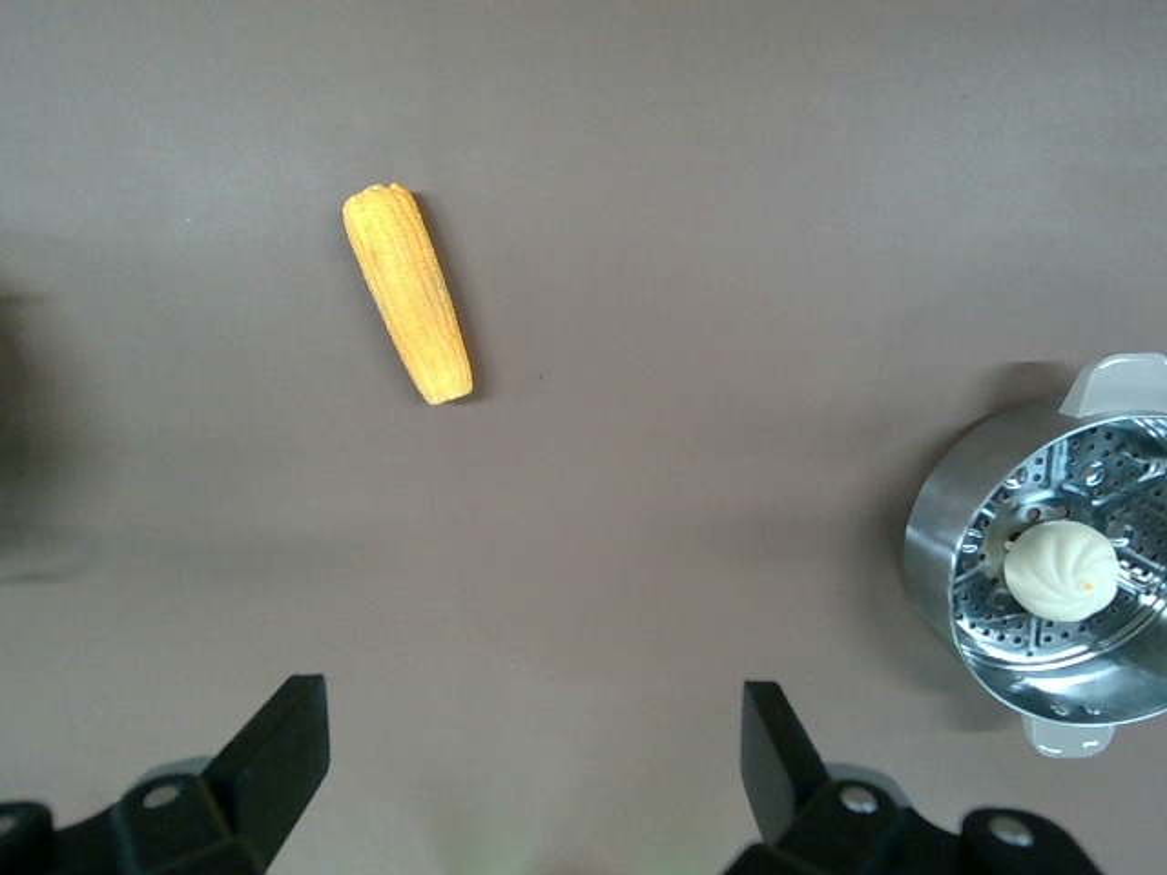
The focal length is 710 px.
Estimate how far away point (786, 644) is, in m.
0.592
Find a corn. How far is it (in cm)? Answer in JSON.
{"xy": [391, 245], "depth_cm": 47.3}
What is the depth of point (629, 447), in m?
0.551
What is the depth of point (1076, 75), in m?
0.486
